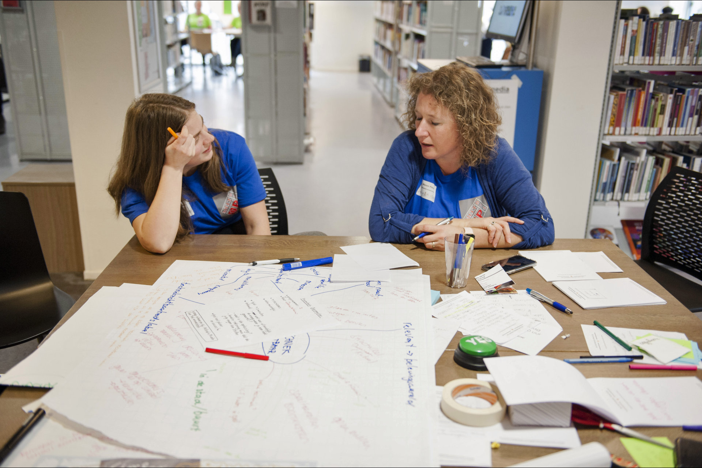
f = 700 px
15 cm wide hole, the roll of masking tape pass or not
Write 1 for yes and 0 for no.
1
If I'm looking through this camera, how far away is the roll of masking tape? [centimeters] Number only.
116
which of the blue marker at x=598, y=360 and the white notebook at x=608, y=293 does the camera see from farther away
white notebook
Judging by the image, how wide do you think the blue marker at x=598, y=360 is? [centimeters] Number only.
1
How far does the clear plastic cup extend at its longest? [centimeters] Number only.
12
